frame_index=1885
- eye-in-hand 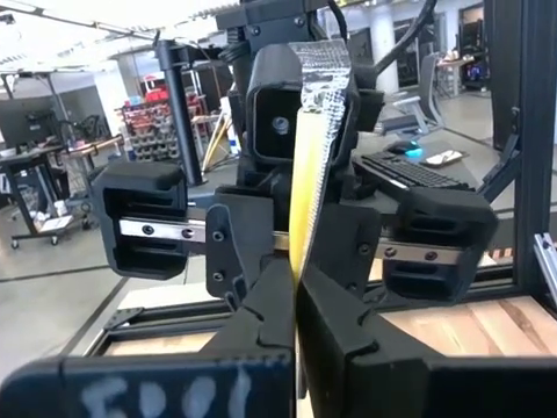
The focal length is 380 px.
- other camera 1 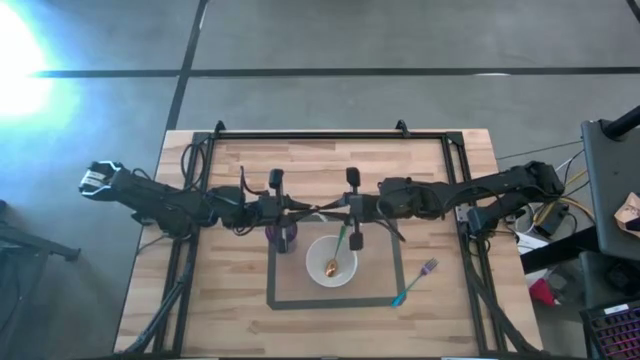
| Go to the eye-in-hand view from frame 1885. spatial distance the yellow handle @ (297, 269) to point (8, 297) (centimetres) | 363 |
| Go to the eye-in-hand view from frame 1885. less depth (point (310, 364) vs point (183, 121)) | point (310, 364) |
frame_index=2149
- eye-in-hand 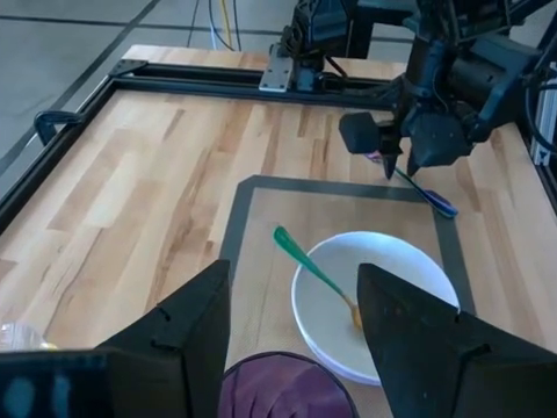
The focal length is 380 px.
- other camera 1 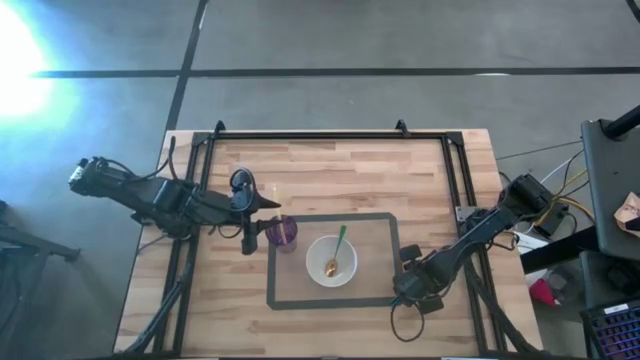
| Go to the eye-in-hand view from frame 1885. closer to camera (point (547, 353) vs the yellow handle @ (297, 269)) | yellow handle @ (297, 269) |
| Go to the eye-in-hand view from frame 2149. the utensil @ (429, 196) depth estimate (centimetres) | 52 |
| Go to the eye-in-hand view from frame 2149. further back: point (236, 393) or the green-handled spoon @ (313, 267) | green-handled spoon @ (313, 267) |
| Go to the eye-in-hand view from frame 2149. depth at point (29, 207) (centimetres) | 51 |
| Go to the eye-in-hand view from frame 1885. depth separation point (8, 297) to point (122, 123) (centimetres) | 165 |
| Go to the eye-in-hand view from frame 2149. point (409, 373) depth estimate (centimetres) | 8 |
